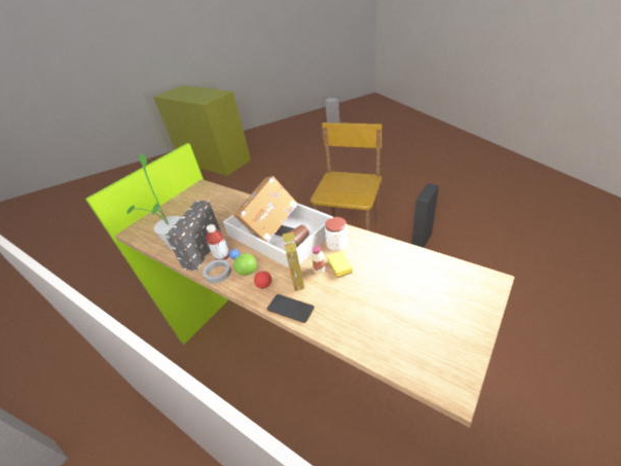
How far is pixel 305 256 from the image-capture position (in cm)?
129.1

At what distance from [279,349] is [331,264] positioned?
3.352 ft

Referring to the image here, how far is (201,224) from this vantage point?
1.318 metres

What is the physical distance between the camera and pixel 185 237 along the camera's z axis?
4.050 feet

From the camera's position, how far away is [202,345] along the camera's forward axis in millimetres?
2109

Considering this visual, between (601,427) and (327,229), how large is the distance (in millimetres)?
1572

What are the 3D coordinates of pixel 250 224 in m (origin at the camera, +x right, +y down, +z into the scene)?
(-0.226, -0.031, 1.271)

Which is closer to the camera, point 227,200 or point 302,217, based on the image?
point 302,217

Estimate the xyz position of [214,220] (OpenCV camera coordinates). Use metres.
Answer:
(-0.398, -0.051, 1.405)

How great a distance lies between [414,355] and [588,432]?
124.6 cm

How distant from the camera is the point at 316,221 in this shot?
143.1 centimetres

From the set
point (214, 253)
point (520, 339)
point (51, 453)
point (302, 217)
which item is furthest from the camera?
point (520, 339)

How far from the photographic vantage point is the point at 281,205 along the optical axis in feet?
4.395

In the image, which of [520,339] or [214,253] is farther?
[520,339]

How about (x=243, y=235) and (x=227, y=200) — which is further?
(x=227, y=200)

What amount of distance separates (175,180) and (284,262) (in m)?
0.852

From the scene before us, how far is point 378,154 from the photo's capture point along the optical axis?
2380 millimetres

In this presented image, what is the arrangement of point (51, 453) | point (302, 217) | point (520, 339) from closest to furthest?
point (302, 217) → point (51, 453) → point (520, 339)

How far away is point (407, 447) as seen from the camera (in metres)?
1.542

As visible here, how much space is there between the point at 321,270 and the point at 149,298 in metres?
1.769

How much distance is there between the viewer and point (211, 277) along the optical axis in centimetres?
124.7

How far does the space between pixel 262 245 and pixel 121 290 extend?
1808mm

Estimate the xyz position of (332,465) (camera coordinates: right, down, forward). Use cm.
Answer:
(10.0, 106.1, 152.8)
